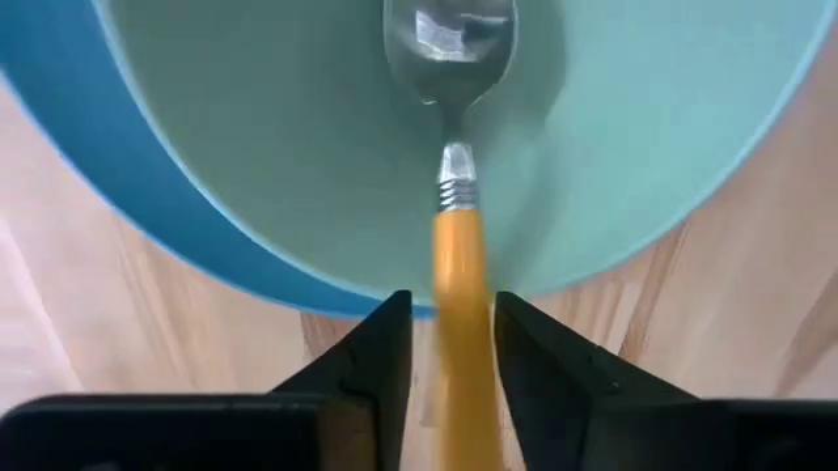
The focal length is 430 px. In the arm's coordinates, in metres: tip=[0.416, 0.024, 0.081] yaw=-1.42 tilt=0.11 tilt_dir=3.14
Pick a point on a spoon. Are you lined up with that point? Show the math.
Spoon: pixel (451, 196)
Spot straight below the gripper: (461, 312)
Offset right in the image ≈ -0.003 m
Offset up in the image ≈ 0.025 m
Image right, in the arm's axes = (cos(yaw), sin(yaw)) = (cos(-1.42), sin(-1.42)) = (0.150, -0.989)
Image up, in the arm's axes = (-sin(yaw), cos(yaw)) = (0.989, 0.150)
Move = offset right × image right + offset up × image up = -0.003 × (0.150, -0.989) + 0.025 × (0.989, 0.150) = (0.024, 0.007) m
Goal = tip + move = (0.416, 0.024) + (0.024, 0.007) = (0.440, 0.031) m
Distance to move = √(0.024² + 0.007²) = 0.025 m
Lined up (within 0.02 m)? 0.025 ≥ 0.02, so no
